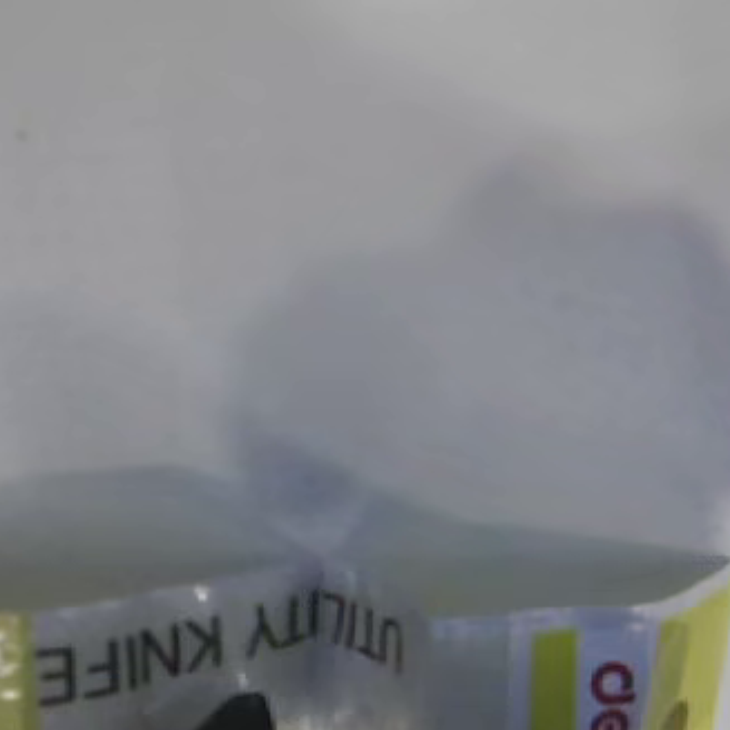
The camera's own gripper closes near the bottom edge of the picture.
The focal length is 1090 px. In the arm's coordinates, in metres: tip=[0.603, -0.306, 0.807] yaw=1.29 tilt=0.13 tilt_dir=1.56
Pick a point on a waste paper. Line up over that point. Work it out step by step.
Waste paper: at (469, 670)
Where the gripper would land: (507, 723)
Error right in the picture ≈ -0.004 m
Error up in the picture ≈ 0.010 m
Picture right, in the arm's axes = (cos(yaw), sin(yaw)) = (cos(1.29), sin(1.29)) = (0.277, 0.961)
Picture up, in the arm's axes = (-sin(yaw), cos(yaw)) = (-0.961, 0.277)
Move = error right · picture right + error up · picture up = -0.004 · (0.277, 0.961) + 0.010 · (-0.961, 0.277) = (-0.011, -0.001) m
New position = tip + move = (0.603, -0.306) + (-0.011, -0.001) = (0.592, -0.307) m
Distance to move = √((-0.011)² + (-0.001)²) = 0.011 m
Lined up to begin with (within 0.02 m)? 0.011 < 0.02, so yes
